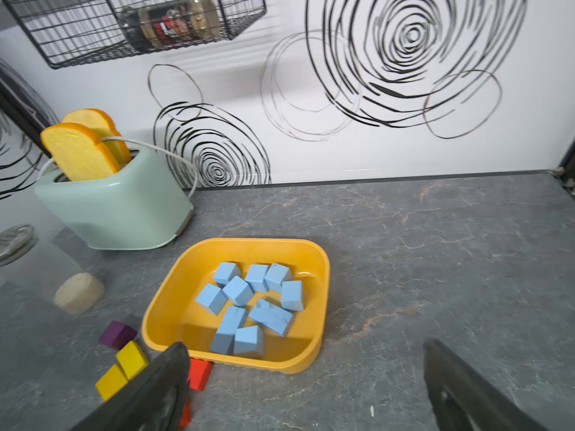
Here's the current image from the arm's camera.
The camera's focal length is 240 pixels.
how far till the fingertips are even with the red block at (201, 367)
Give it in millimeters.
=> 134 mm in the pointing direction.
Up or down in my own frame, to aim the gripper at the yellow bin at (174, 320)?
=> Go down.
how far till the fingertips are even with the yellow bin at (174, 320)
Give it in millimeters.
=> 197 mm in the pointing direction.
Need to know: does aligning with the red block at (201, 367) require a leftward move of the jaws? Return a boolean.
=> True
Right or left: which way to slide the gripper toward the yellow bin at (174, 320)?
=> Left for the yellow bin at (174, 320).
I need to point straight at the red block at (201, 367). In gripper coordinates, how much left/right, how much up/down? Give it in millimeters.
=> It's 136 mm to the left and 218 mm down in the gripper's frame.
